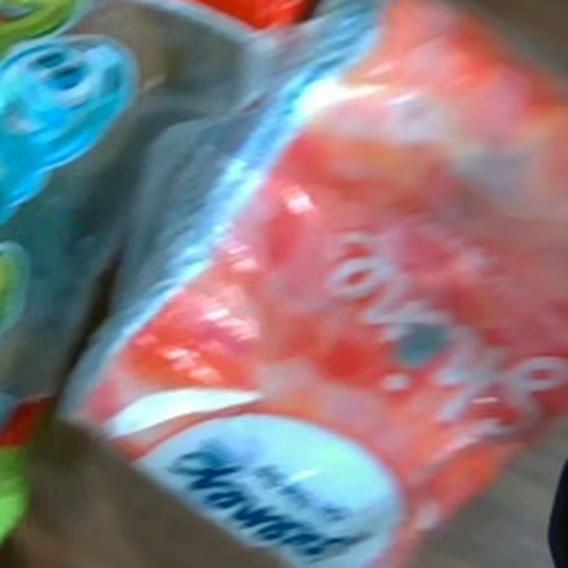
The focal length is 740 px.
The packet at [430, 248] is approximately 6.4 cm in width.
The estimated depth of the packet at [430, 248] from the camera is 8.0 cm.
